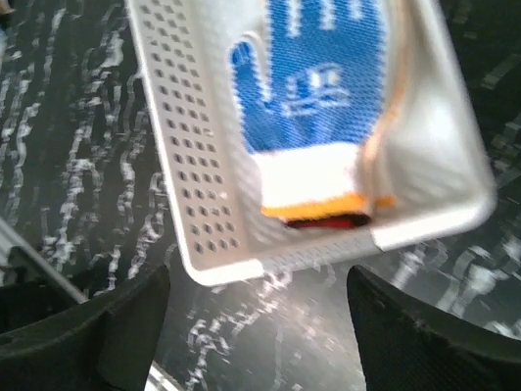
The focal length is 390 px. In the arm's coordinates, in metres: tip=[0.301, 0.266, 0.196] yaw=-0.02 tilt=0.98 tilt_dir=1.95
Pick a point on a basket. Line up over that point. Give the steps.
Basket: pixel (187, 24)
Spot straight below the gripper: (341, 255)
Offset right in the picture ≈ -0.174 m
Offset up in the picture ≈ 0.212 m
Picture right, in the arm's axes = (cos(yaw), sin(yaw)) = (cos(-0.02), sin(-0.02)) = (1.000, -0.020)
Picture up, in the arm's axes = (-sin(yaw), cos(yaw)) = (0.020, 1.000)
Move = offset right × picture right + offset up × picture up = -0.174 × (1.000, -0.020) + 0.212 × (0.020, 1.000) = (-0.170, 0.215) m
Target = tip + move = (0.301, 0.266) + (-0.170, 0.215) = (0.131, 0.481) m
Distance to move = √((-0.170)² + 0.215²) = 0.274 m
Lined up to begin with (within 0.02 m)? 0.274 ≥ 0.02, so no
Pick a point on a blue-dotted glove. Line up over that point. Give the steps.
Blue-dotted glove: pixel (310, 110)
Spot straight below the gripper: (341, 255)
Offset right in the picture ≈ -0.032 m
Offset up in the picture ≈ 0.100 m
Picture right, in the arm's axes = (cos(yaw), sin(yaw)) = (cos(-0.02), sin(-0.02)) = (1.000, -0.020)
Picture up, in the arm's axes = (-sin(yaw), cos(yaw)) = (0.020, 1.000)
Move = offset right × picture right + offset up × picture up = -0.032 × (1.000, -0.020) + 0.100 × (0.020, 1.000) = (-0.030, 0.101) m
Target = tip + move = (0.301, 0.266) + (-0.030, 0.101) = (0.271, 0.367) m
Distance to move = √((-0.030)² + 0.101²) = 0.105 m
Lined up to begin with (within 0.02 m)? 0.105 ≥ 0.02, so no
